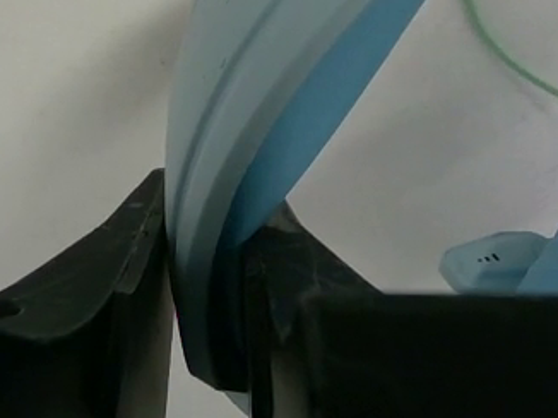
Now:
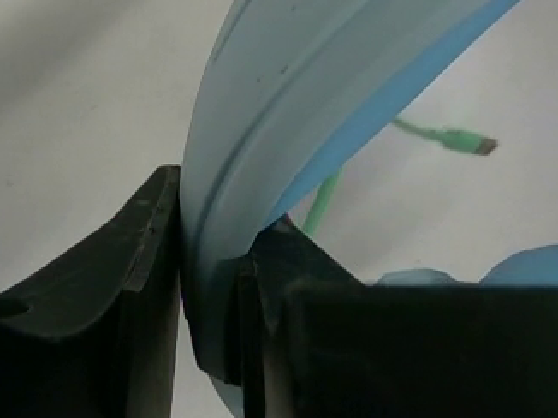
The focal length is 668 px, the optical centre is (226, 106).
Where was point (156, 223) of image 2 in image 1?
on the gripper
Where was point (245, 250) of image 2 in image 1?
on the gripper
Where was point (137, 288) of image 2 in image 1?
on the gripper
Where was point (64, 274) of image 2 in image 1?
on the gripper
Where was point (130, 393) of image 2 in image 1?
on the gripper
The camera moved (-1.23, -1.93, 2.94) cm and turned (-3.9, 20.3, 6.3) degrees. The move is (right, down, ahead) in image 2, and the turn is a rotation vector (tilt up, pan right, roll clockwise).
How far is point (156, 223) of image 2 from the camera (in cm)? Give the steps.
In image 1: it moves with the camera, so can't triangulate
Depth ≈ 10.8 cm
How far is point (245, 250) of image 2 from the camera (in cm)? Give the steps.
In image 1: it moves with the camera, so can't triangulate
Depth ≈ 9.9 cm
